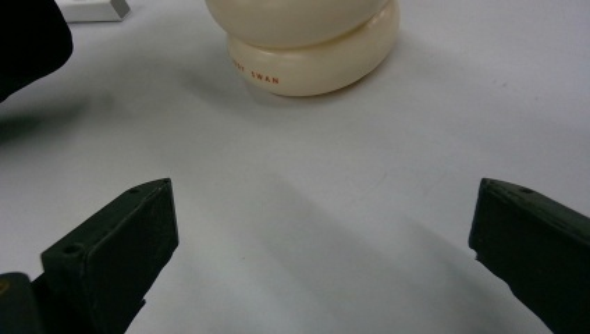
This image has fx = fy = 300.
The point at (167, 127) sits 7 in from the camera.
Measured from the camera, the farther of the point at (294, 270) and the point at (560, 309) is the point at (294, 270).
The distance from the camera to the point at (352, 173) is 6 in.
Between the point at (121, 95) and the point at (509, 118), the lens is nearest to the point at (509, 118).
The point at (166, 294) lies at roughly 5 in from the camera.
